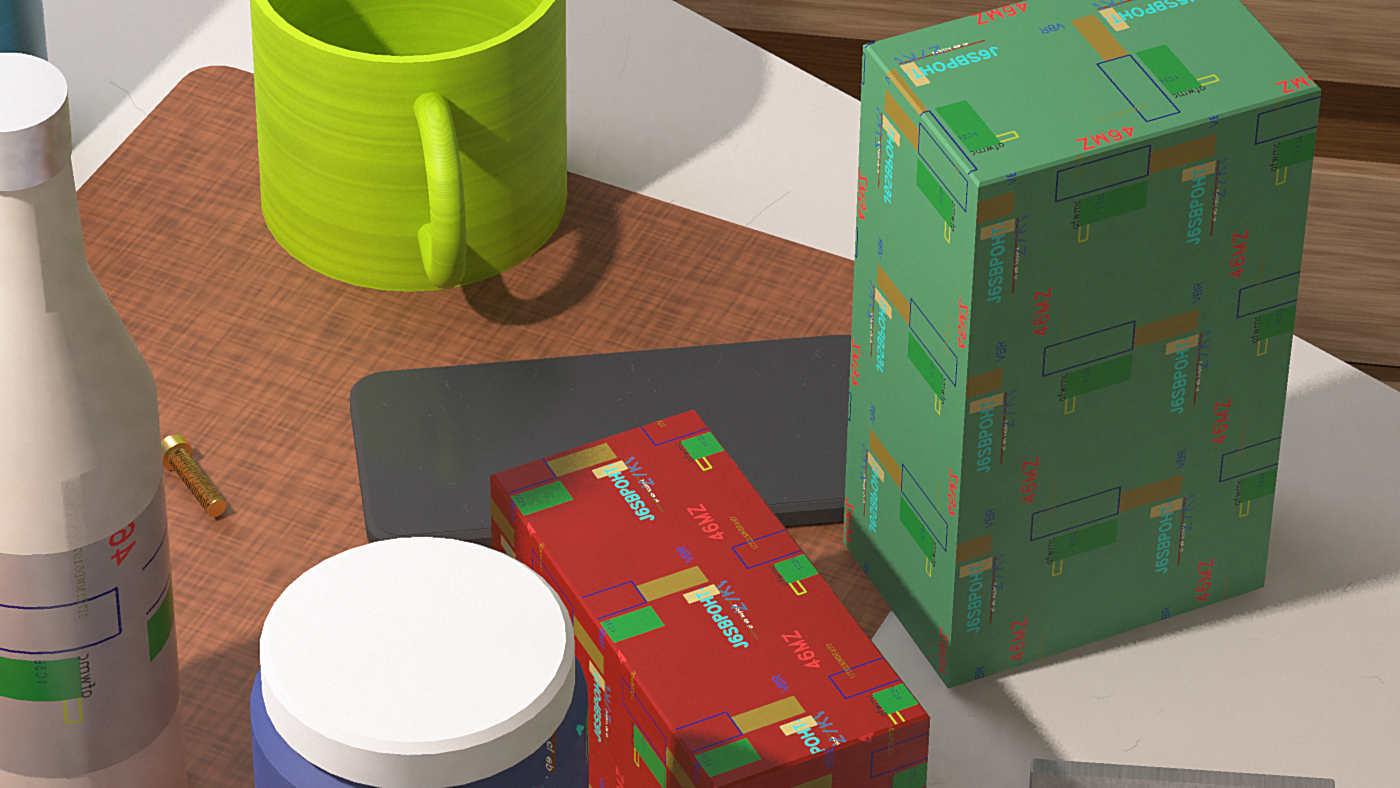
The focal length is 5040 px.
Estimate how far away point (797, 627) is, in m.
1.254
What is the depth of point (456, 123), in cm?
142.4
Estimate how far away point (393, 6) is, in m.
1.502
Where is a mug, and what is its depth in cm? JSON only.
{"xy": [411, 135], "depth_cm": 142.4}
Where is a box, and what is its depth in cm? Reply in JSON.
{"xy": [1071, 319], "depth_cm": 127.0}
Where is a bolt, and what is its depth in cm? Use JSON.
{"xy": [191, 474], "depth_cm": 138.9}
